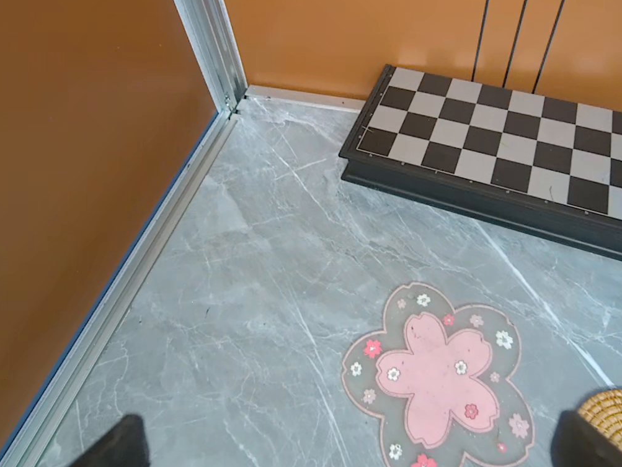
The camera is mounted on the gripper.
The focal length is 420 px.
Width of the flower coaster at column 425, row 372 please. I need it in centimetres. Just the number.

14.0

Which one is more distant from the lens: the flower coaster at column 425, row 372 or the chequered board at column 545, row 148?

chequered board

